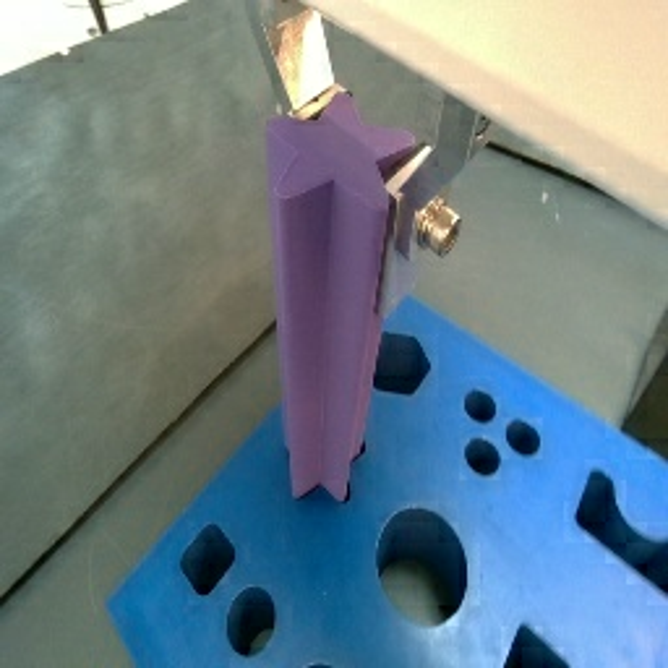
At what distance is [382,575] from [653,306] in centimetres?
29.4

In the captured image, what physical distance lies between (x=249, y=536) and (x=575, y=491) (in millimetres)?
167

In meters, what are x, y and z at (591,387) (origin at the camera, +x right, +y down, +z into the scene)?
(0.197, 0.028, 0.302)

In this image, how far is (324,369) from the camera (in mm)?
173

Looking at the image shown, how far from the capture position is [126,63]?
0.288 m

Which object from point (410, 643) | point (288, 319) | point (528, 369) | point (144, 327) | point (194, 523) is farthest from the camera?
point (528, 369)

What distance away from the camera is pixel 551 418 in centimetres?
23.1

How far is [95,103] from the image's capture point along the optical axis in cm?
27.7

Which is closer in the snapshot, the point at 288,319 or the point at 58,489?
the point at 288,319

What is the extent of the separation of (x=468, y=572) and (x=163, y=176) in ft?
0.911

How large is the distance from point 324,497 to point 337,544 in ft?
0.067

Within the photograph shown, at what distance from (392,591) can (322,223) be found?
171 millimetres

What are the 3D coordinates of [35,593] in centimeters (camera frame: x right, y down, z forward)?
(-17.7, 11.7, 24.6)

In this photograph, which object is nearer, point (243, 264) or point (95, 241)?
point (95, 241)

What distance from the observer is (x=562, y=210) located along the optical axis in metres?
0.423

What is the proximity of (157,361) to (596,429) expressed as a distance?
283 millimetres

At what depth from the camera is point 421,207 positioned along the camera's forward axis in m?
0.113

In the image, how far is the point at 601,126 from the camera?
6.2 centimetres

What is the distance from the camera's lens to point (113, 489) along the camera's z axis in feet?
0.922

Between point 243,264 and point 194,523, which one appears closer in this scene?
point 194,523

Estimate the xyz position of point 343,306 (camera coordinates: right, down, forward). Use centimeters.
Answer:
(0.6, -0.8, 14.8)

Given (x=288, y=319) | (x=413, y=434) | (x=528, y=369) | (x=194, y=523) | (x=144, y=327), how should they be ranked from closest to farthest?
(x=288, y=319) < (x=194, y=523) < (x=413, y=434) < (x=144, y=327) < (x=528, y=369)

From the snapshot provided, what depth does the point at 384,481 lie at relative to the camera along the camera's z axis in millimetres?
217
